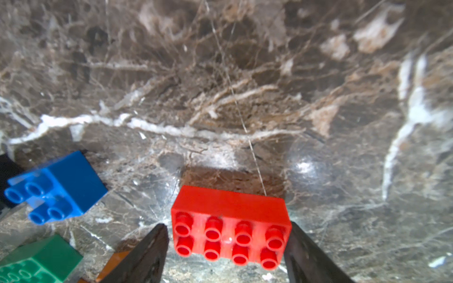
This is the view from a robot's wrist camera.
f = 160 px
Tell me the distance from the viewpoint to the red oblong lego brick at pixel (x=253, y=218). 8.2 centimetres
Tell me if the red oblong lego brick at pixel (x=253, y=218) would slide into a 6 centimetres opening without touching the sides. (Y/N) Y
How long is the red oblong lego brick at pixel (x=253, y=218), measured along its longest visible side? 6.2 centimetres
distance the red oblong lego brick at pixel (x=253, y=218) and the green square brick at pixel (x=43, y=261) 17.3 centimetres
